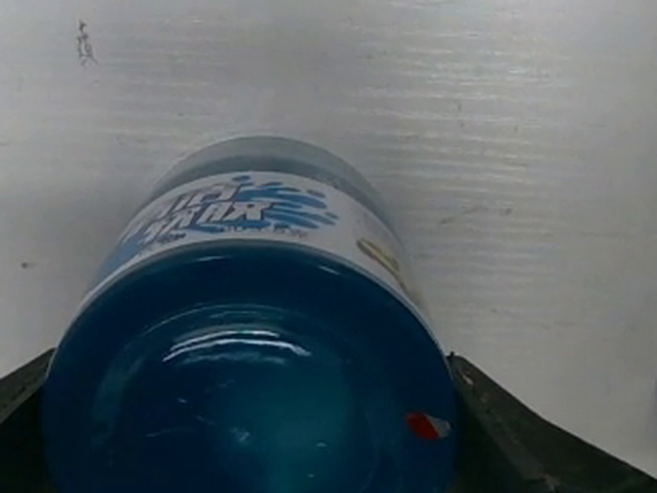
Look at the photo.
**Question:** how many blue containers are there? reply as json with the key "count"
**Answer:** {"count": 1}

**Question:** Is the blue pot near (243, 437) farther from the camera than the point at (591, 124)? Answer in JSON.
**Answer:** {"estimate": false}

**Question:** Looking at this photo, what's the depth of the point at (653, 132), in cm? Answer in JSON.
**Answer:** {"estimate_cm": 17.6}

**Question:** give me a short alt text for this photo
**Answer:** a blue, labeled container sits between dark gripper fingers over a pale surface.

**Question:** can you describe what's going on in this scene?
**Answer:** a shiny blue container with a white and blue label is seen close up, with dark gripper fingers on either side of it. there's a small red and white mark near its lower right edge. behind it is a pale, whitish surface with a few scuffs and specks.

